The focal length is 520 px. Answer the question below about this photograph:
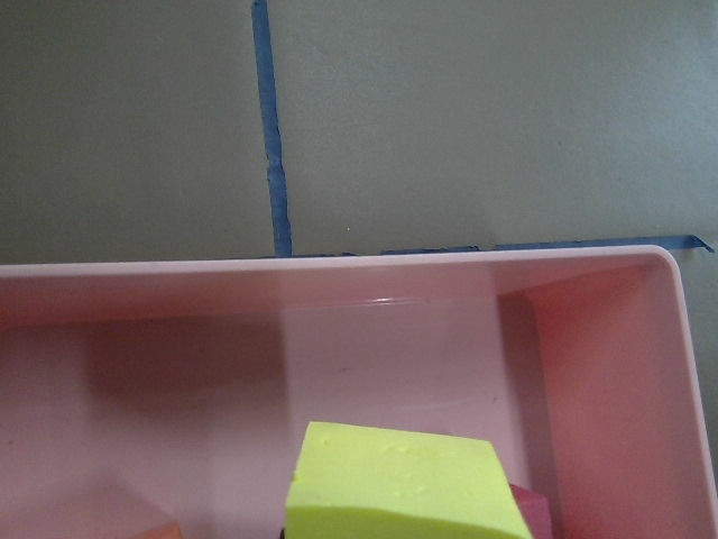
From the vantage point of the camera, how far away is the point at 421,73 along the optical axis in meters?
0.348

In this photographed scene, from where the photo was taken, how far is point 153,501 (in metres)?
0.259

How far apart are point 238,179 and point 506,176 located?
178mm

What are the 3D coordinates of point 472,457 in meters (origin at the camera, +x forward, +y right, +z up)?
(0.132, 0.029, -0.047)

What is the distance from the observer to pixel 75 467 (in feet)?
0.826

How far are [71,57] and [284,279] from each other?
19.1 cm

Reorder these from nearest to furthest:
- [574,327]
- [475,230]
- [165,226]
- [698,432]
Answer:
[698,432] < [165,226] < [574,327] < [475,230]

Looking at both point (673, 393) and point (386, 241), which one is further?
point (386, 241)

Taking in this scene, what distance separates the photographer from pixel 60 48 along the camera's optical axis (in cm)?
28.5

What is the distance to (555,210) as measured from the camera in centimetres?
36.1

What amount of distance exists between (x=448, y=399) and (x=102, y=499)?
0.625 ft

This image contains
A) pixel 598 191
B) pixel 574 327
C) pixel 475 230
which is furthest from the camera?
pixel 598 191

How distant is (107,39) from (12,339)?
170 millimetres

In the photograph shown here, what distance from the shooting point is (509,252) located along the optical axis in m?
0.222

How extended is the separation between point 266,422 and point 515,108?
0.874ft

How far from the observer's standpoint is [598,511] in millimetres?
293

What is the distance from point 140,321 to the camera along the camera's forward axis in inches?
10.68

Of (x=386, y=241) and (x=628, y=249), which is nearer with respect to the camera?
(x=628, y=249)

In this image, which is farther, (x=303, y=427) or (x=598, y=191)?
(x=598, y=191)

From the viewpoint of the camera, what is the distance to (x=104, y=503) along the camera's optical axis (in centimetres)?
25.3

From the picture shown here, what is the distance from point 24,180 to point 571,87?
360 mm

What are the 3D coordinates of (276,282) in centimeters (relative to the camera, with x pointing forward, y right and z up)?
(21.5, -3.4, -0.4)

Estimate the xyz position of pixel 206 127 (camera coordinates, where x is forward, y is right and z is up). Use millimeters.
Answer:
(301, -88, 84)
